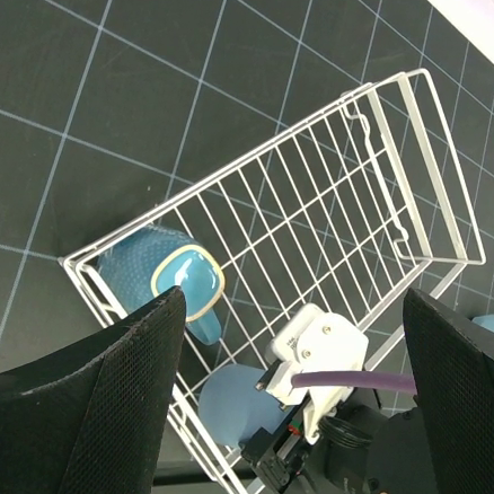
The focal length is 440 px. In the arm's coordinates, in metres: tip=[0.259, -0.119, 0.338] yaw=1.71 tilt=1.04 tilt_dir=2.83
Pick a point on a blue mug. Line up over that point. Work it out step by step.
Blue mug: at (158, 258)
Spot straight below the gripper: (114, 274)
Error right in the image ≈ 0.019 m
Error up in the image ≈ 0.012 m
Image right, in the arm's axes = (cos(yaw), sin(yaw)) = (cos(1.71), sin(1.71)) = (-0.139, 0.990)
Image up, in the arm's axes = (-sin(yaw), cos(yaw)) = (-0.990, -0.139)
Move = error right × image right + error up × image up = 0.019 × (-0.139, 0.990) + 0.012 × (-0.990, -0.139) = (-0.015, 0.017) m
Target = tip + move = (0.259, -0.119) + (-0.015, 0.017) = (0.244, -0.102) m
Length of the move = √((-0.015)² + 0.017²) = 0.023 m
Lined up before moving (within 0.02 m)? 0.023 ≥ 0.02, so no
